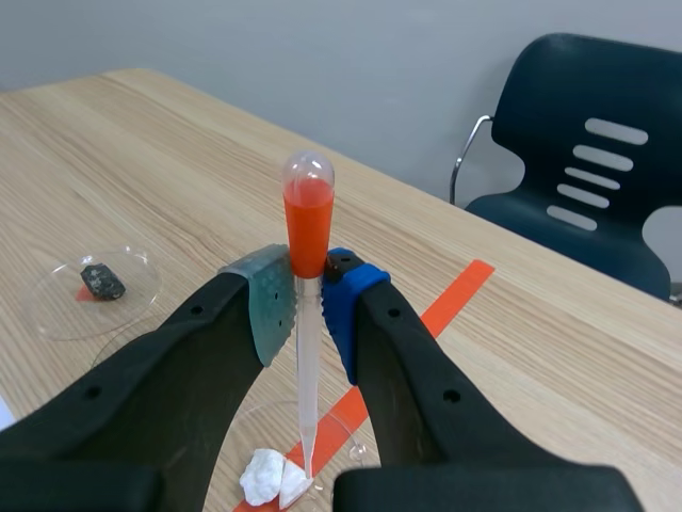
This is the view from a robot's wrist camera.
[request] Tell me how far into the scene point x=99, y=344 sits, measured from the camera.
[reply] It's 0.281 meters away.
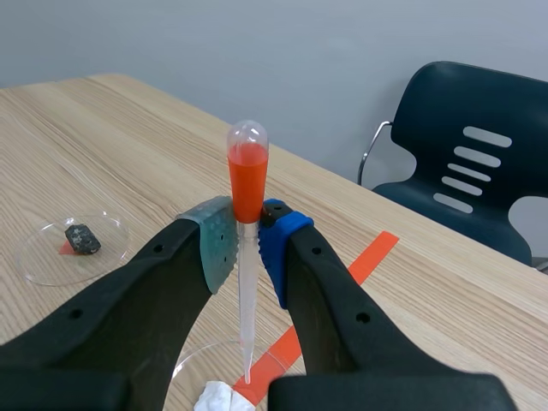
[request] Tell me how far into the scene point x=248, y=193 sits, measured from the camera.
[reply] It's 0.090 meters away.
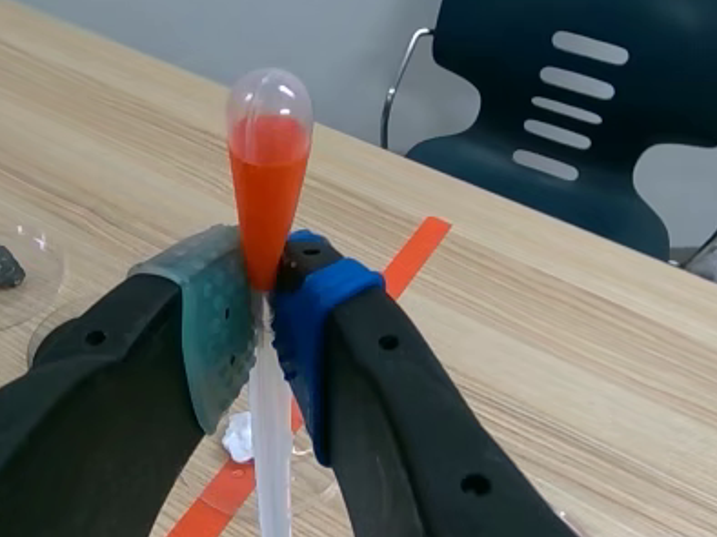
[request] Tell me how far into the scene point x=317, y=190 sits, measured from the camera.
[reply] It's 0.552 meters away.
